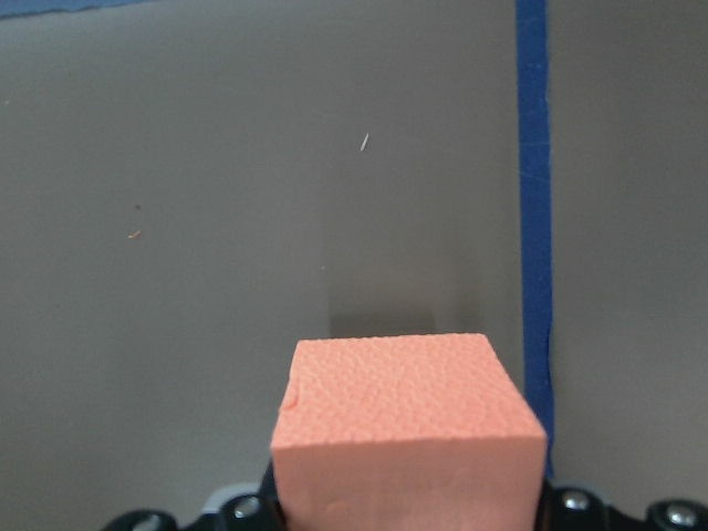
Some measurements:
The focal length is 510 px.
Looking through the camera, pixel (385, 215) is about 17.5 centimetres away.
Looking through the camera, pixel (60, 66) is about 18.0 centimetres away.
Of pixel (124, 487) and pixel (398, 32), the more distant from the viewpoint is pixel (124, 487).
Pixel (675, 316) has a depth from the camera of 17.0 centimetres.
The camera is separated from pixel (79, 335) by 19.2 centimetres.
The estimated depth of pixel (361, 309) from the camera is 18.0 centimetres.
